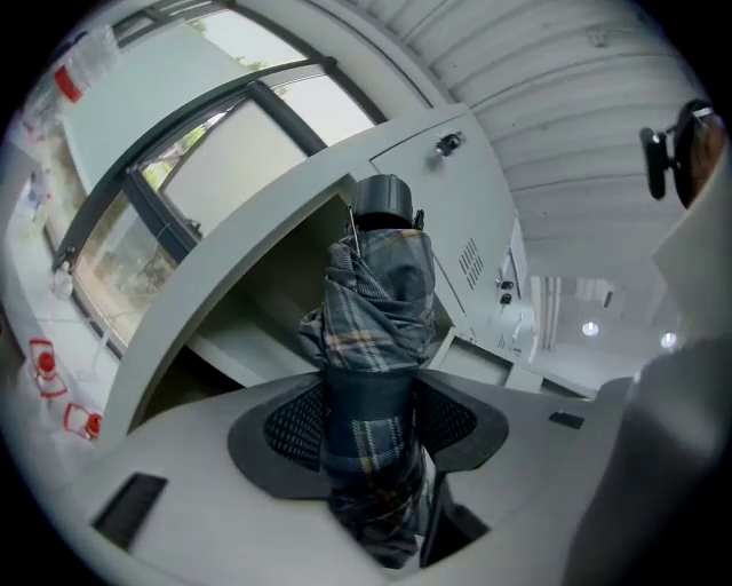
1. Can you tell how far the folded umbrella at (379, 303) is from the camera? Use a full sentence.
From the look of it, the folded umbrella at (379, 303) is 3.0 inches from the camera.
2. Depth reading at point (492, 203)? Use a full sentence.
From the lens, point (492, 203) is about 12.0 inches away.
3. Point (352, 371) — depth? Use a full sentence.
From where the picture was taken, point (352, 371) is about 2.7 inches away.
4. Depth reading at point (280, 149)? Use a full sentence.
From the lens, point (280, 149) is about 29.2 inches away.
